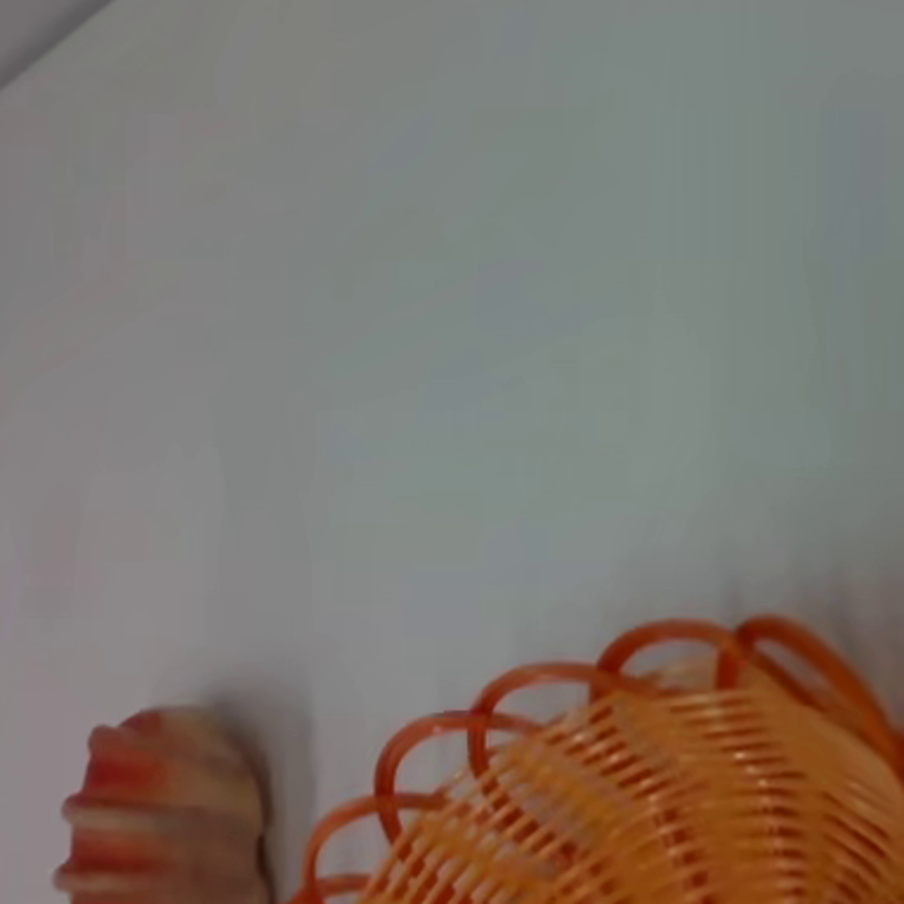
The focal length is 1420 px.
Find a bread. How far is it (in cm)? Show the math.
Location: (164, 839)
Opposite edges: (69, 824), (267, 824)
Span in pixels = 267 - 69 = 198 px
True span ~ 4.8 cm
Distance from the camera = focal length * true span / span in pixels = 1420 * 4.8 / 198 = 34.4 cm
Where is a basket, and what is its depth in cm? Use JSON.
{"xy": [680, 829], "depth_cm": 23.4}
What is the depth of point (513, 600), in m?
0.316
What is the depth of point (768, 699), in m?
0.222
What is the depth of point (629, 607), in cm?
29.1
